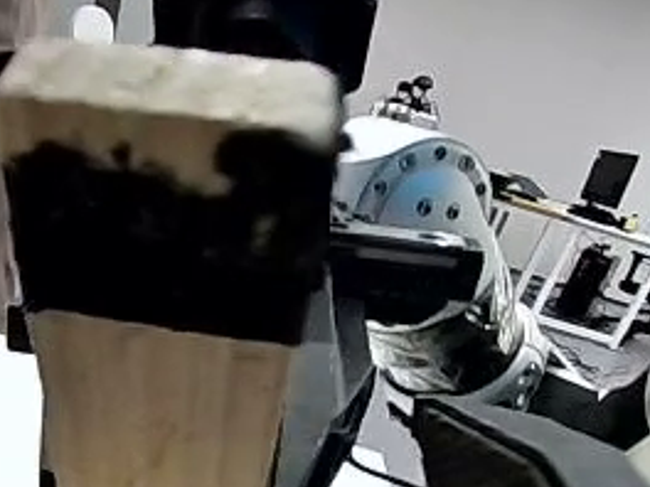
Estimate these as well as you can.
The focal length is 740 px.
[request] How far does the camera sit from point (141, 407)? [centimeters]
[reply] Depth: 9.4 centimeters.
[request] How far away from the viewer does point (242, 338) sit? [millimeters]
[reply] 88 millimeters.
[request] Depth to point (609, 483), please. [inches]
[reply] It's 2.8 inches away.
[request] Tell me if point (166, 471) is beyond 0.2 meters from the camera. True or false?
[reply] False.
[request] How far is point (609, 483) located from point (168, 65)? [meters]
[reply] I get 0.058 meters.
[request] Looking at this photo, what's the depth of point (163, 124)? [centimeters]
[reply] Roughly 7.3 centimeters from the viewpoint.
